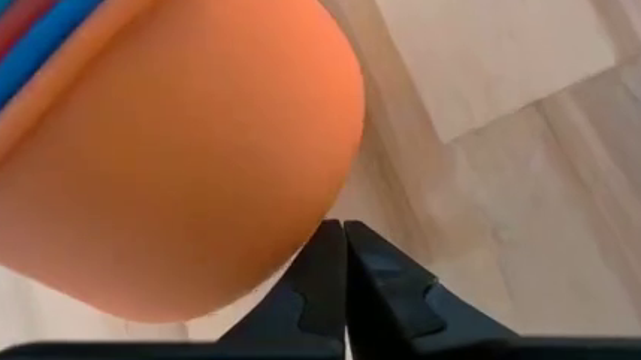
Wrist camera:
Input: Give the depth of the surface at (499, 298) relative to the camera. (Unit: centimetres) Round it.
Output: 12 centimetres
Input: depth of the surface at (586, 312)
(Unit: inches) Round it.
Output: 4 inches
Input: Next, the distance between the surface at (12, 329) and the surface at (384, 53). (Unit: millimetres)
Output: 173 millimetres
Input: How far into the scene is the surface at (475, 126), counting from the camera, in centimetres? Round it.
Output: 12 centimetres
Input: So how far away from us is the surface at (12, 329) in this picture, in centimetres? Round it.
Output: 18 centimetres
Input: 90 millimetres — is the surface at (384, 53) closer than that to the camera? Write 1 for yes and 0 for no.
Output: 0
